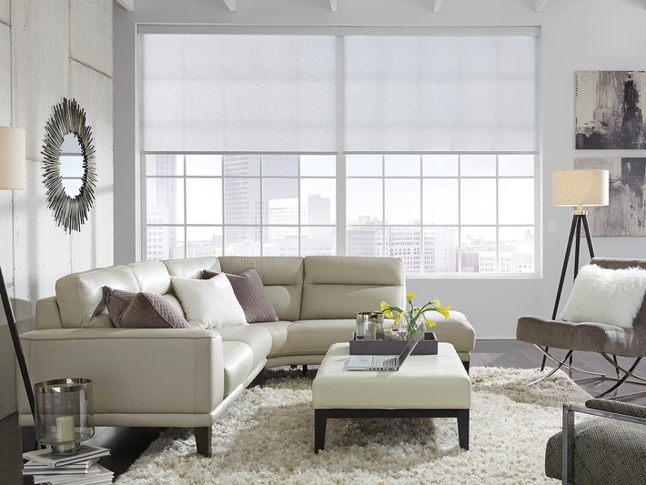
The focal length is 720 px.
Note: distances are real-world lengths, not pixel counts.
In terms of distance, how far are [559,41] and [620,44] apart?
62cm

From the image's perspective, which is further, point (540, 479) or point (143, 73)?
point (143, 73)

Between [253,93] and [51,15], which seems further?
[253,93]

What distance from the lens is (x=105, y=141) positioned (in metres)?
6.02

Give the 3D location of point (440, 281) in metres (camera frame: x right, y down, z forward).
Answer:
(1.18, 0.39, 7.17)

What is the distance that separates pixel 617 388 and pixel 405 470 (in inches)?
94.0

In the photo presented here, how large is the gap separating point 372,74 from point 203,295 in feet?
11.2

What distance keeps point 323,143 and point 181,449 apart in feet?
13.9

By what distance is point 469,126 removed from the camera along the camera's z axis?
282 inches

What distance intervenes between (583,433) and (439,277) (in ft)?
16.1

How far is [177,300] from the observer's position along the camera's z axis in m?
4.71

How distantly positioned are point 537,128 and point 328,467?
5009 mm

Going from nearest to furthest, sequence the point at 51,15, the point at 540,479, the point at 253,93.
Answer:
the point at 540,479 < the point at 51,15 < the point at 253,93

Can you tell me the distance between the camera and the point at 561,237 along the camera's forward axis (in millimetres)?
7137

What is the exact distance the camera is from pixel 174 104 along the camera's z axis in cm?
717

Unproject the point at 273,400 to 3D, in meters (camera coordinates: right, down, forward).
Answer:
(-0.31, 0.98, 4.46)

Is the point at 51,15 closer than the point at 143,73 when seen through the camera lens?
Yes

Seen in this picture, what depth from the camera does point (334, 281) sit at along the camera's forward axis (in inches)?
223

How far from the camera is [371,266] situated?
570 centimetres

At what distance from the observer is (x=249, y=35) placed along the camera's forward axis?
23.5 ft

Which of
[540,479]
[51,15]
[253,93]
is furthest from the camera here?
[253,93]

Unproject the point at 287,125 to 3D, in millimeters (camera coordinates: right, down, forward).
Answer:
(-352, -1178, 7169)

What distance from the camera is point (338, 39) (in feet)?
23.6
